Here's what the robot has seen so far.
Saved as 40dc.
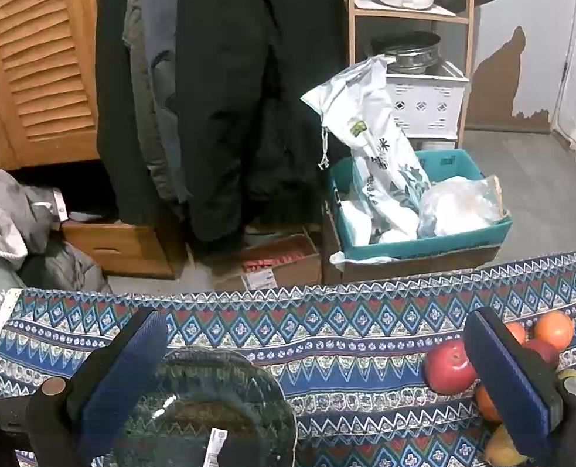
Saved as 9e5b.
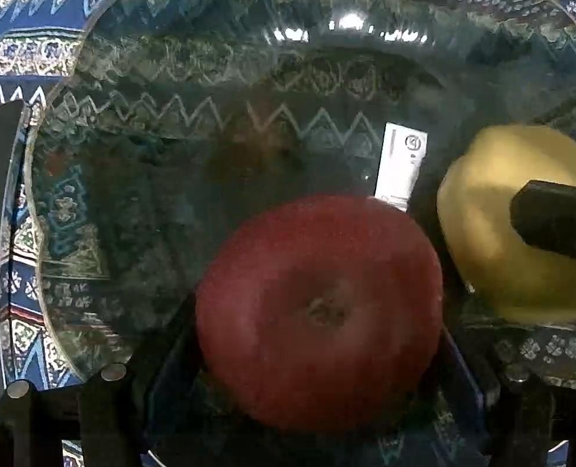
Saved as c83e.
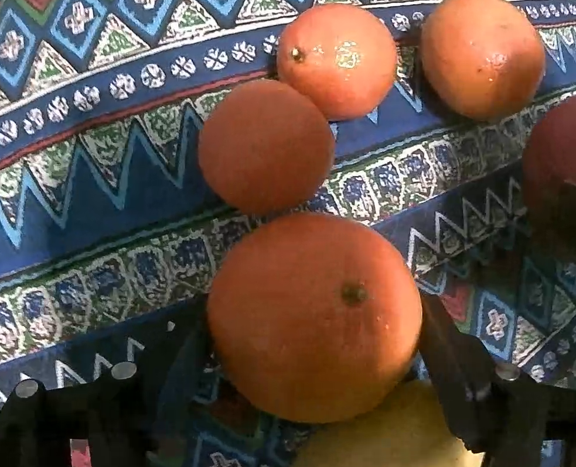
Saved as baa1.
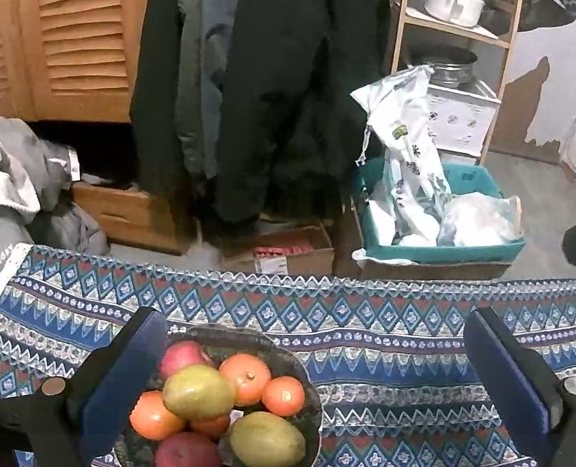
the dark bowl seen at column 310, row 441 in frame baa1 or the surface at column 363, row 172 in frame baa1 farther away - The surface at column 363, row 172 in frame baa1
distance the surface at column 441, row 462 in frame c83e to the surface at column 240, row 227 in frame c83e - 4.3 inches
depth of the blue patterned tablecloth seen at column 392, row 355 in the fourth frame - 17.7 inches
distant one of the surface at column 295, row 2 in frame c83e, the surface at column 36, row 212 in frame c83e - The surface at column 295, row 2 in frame c83e
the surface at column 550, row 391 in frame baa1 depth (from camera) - 2.5 inches
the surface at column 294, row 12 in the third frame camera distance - 5.9 inches
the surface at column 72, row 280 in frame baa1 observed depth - 19.3 inches
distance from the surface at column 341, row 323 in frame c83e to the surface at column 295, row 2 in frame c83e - 5.8 inches
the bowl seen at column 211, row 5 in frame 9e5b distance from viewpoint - 6.1 inches
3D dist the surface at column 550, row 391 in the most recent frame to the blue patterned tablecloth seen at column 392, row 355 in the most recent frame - 16.3 inches
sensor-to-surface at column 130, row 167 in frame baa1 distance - 37.7 inches
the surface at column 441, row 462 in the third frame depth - 3.3 inches
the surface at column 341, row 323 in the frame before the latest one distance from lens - 3.4 inches
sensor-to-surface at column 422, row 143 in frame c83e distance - 6.3 inches
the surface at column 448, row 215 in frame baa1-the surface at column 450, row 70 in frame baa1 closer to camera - The surface at column 448, row 215 in frame baa1
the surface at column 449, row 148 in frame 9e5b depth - 5.9 inches
